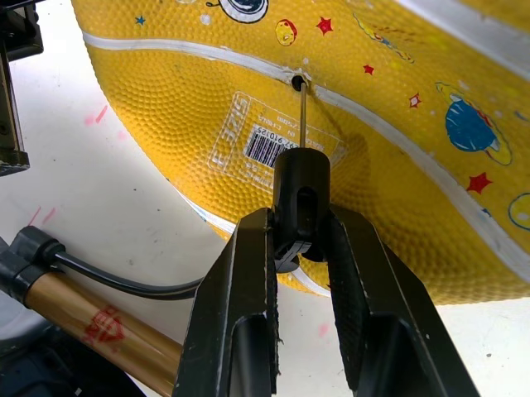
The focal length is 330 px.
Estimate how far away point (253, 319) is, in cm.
6.1
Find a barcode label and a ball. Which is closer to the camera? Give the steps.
Barcode label: pixel (270, 140), depth ≈ 12.9 cm
Ball: pixel (389, 165), depth ≈ 9.8 cm
Depths: 9.8 < 12.9
Closer: ball
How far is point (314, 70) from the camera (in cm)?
11.0
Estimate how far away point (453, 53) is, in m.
0.060
